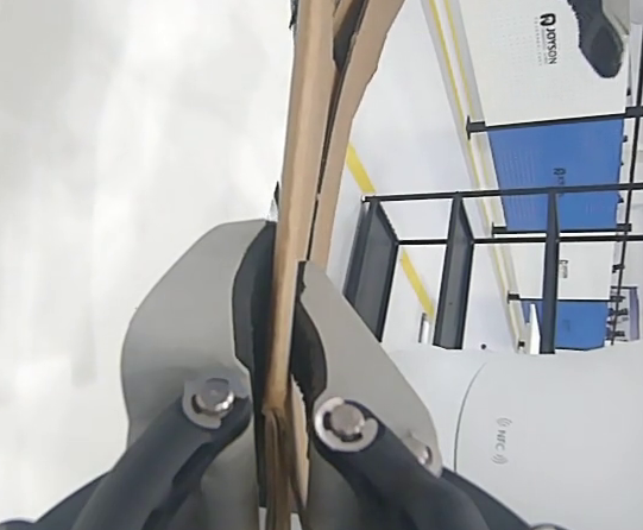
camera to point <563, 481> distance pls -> 43.3 centimetres
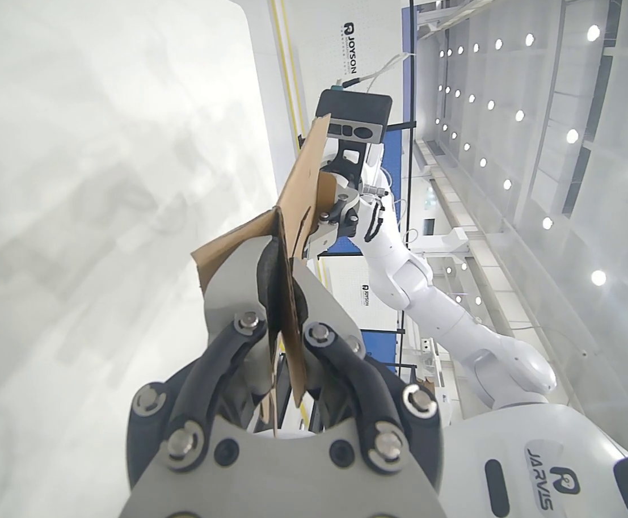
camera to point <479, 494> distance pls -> 34.8 centimetres
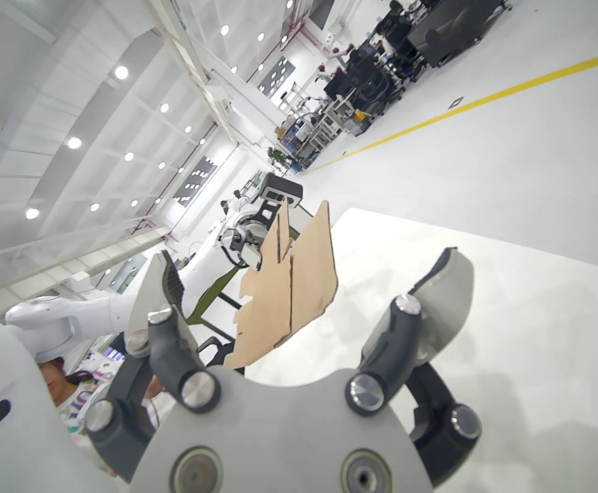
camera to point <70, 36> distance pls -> 268.7 centimetres
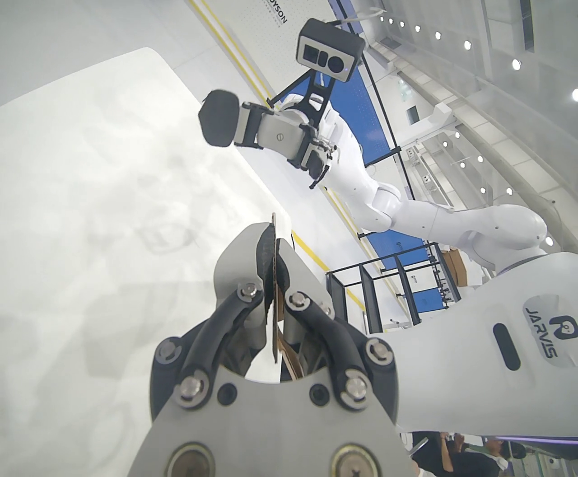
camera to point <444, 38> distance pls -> 392.8 centimetres
